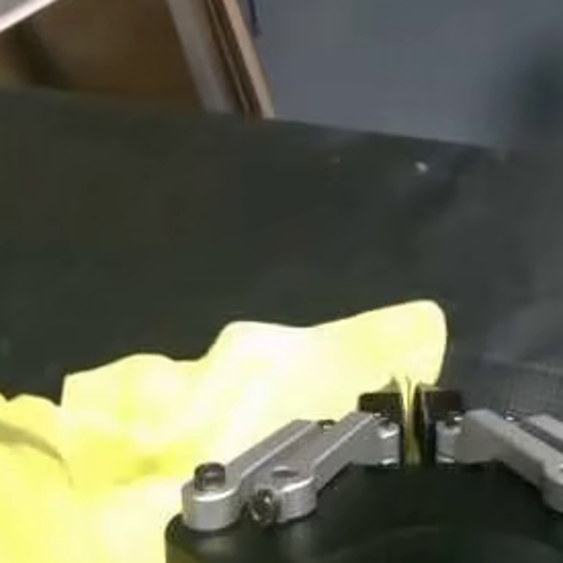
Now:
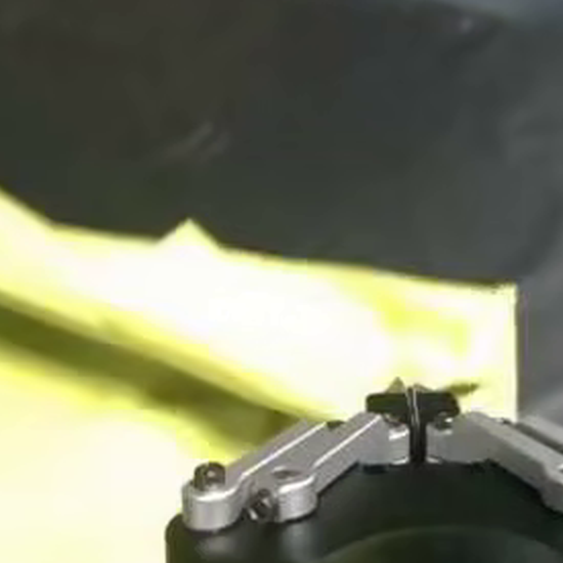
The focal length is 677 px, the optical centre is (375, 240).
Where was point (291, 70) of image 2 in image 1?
[174, 299]
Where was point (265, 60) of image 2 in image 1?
[137, 287]
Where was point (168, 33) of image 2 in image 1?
[10, 262]
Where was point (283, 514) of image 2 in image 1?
moved
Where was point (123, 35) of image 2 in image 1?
out of view
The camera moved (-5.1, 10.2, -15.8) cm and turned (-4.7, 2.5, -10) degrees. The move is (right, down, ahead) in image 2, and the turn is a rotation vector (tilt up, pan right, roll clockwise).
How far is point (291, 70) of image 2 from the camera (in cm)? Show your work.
In image 1: (174, 299)
Lens distortion: small
With the camera's turn undone = (174, 299) rotated by (4.7, -2.5, 10) degrees = (139, 205)
Shift in x = 139 - 291 = -152 px
Pixels from centre = 139 - 375 = -236 px
Depth = (focal length × move right - pixels from centre × move ahead) / shift = (677 × (-5.1) - (-236) × (-15.8)) / (-152) = (-3452.7 - 3728.8) / (-152) = -7181.5 / (-152) = 47.2 cm
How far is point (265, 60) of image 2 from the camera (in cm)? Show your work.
In image 1: (137, 287)
Lens distortion: small
With the camera's turn undone = (137, 287) rotated by (4.7, -2.5, 10) degrees = (104, 187)
Shift in x = 104 - 265 = -161 px
Pixels from centre = 104 - 375 = -271 px
Depth = (focal length × move right - pixels from centre × move ahead) / shift = (677 × (-5.1) - (-271) × (-15.8)) / (-161) = (-3452.7 - 4281.8) / (-161) = -7734.5 / (-161) = 48.0 cm
